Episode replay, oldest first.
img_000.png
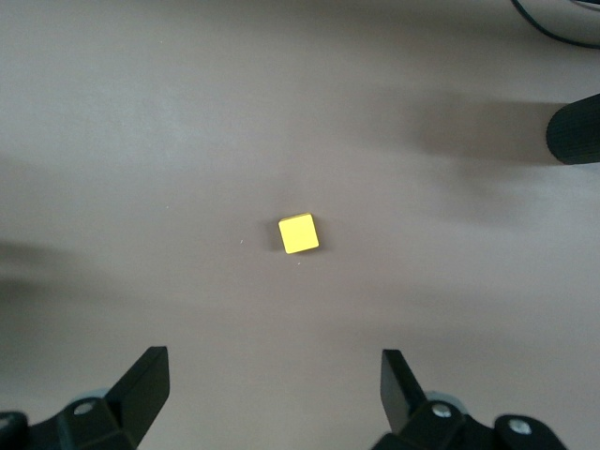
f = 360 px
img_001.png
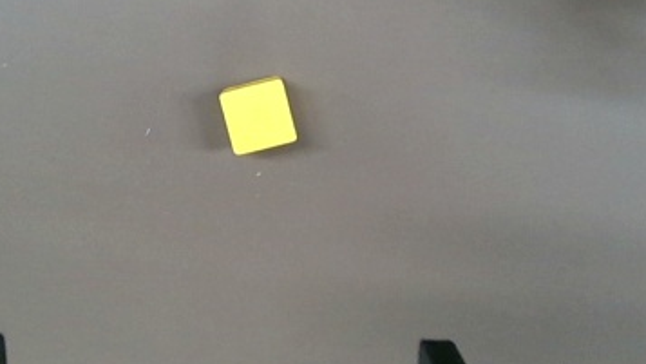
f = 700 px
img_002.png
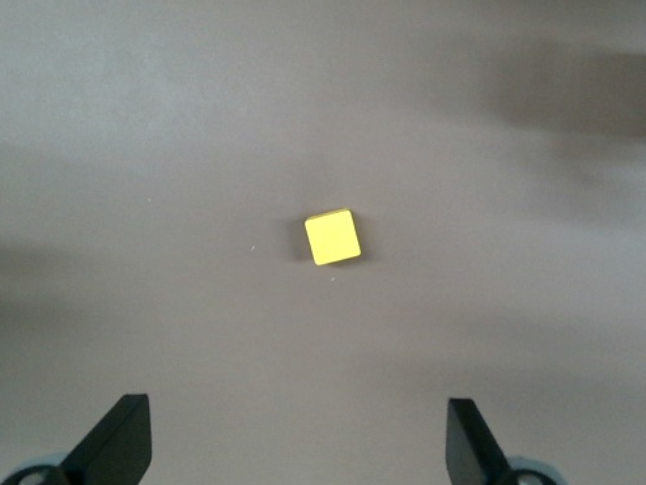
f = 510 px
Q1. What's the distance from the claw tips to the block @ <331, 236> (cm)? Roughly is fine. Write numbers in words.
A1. thirty-seven centimetres

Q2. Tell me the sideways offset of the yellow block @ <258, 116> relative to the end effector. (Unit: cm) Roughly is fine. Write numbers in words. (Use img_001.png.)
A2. right: one centimetre

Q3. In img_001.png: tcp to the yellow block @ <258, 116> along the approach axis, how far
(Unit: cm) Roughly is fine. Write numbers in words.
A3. thirty-seven centimetres

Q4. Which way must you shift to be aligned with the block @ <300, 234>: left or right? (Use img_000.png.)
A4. right

